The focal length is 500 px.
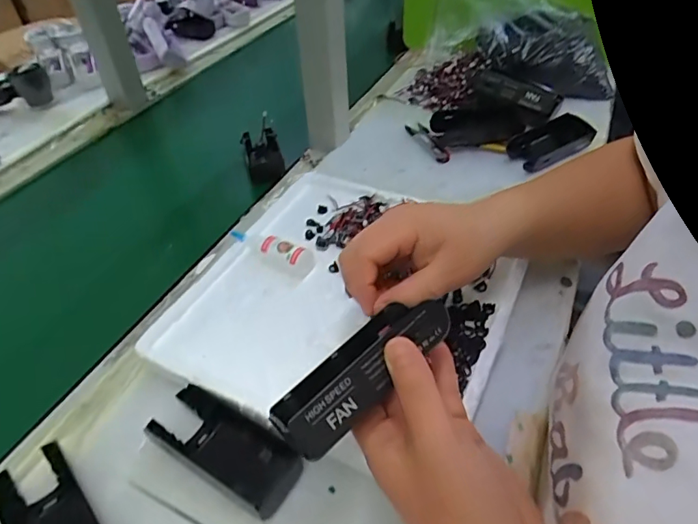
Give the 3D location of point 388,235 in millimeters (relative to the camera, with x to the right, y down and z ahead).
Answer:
(25, -17, 321)

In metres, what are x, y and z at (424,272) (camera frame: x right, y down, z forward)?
(0.049, 0.007, 0.323)

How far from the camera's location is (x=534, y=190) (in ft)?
1.296

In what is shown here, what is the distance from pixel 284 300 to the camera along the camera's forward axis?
1.422 ft

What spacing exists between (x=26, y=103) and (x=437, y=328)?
722 mm

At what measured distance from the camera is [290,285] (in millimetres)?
441

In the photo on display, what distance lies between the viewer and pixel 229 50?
97.5 centimetres

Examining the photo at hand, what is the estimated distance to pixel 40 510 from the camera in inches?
12.53

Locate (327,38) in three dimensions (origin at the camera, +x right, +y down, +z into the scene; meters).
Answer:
(-0.025, -0.266, 0.594)

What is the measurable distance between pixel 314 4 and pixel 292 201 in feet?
0.717

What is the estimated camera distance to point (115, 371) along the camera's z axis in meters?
0.402

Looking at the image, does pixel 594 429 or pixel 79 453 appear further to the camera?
pixel 79 453

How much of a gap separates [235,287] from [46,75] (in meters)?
0.523

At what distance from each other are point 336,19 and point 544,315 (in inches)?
16.52

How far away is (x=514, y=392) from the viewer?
0.374 m

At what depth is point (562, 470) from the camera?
255 millimetres

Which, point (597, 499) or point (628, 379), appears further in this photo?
point (628, 379)

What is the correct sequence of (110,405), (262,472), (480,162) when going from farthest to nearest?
1. (480,162)
2. (110,405)
3. (262,472)

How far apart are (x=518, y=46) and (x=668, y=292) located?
54.1cm

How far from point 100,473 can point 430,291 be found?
0.830 ft

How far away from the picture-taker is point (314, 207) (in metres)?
0.516

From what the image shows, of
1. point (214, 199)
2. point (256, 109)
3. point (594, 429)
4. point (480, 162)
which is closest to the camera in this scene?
point (594, 429)

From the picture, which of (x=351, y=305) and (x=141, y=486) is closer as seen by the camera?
(x=141, y=486)
